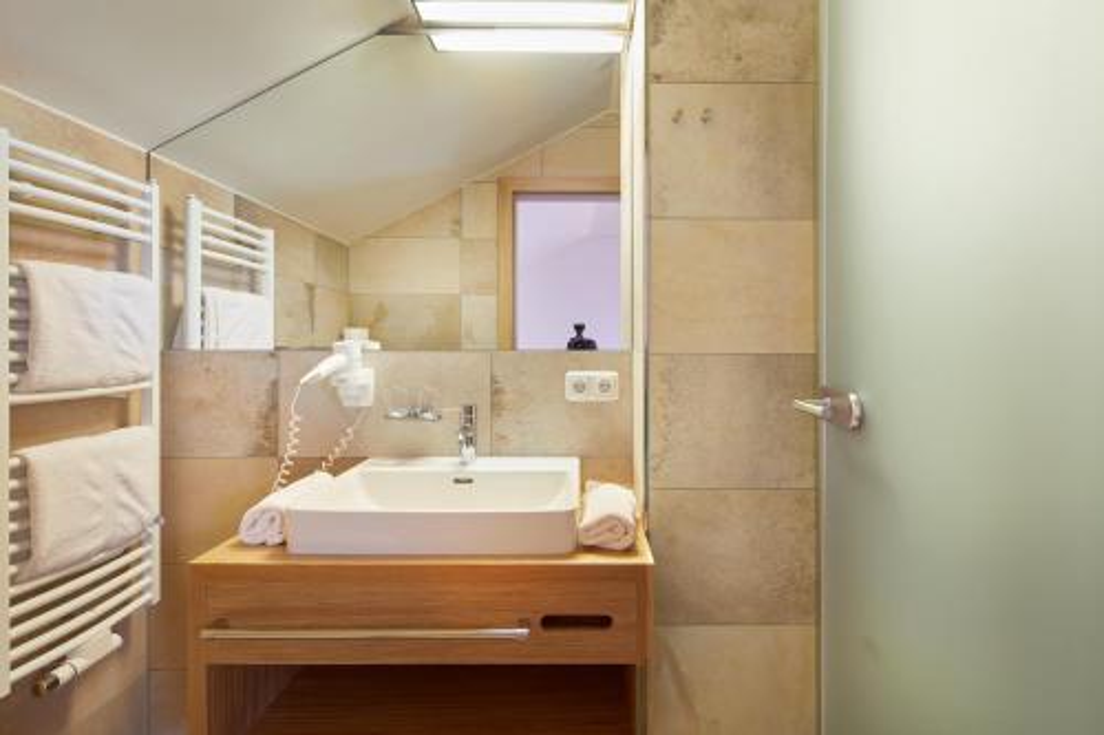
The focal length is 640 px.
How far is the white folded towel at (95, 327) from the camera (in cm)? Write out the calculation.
Opposite edges: (28, 327), (159, 329)
Real span ≈ 26.0 cm
Span in the image = √((159 − 28)² + (329 − 327)²) = 131 px
Depth = focal length × real span / span in the image = 640 × 26.0 / 131 = 127.0 cm
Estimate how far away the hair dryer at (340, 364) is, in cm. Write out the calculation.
Opposite edges: (298, 380), (375, 380)
Real span ≈ 18.7 cm
Span in the image = 375 − 298 = 77 px
Depth = focal length × real span / span in the image = 640 × 18.7 / 77 = 155.4 cm
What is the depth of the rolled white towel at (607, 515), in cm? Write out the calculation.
Opposite edges: (607, 482), (607, 550)
Real span ≈ 13.0 cm
Span in the image = 550 − 482 = 68 px
Depth = focal length × real span / span in the image = 640 × 13.0 / 68 = 122.4 cm
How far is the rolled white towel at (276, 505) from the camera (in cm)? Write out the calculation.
Opposite edges: (314, 471), (257, 545)
Real span ≈ 18.3 cm
Span in the image = √((314 − 257)² + (545 − 471)²) = 93 px
Depth = focal length × real span / span in the image = 640 × 18.3 / 93 = 125.9 cm
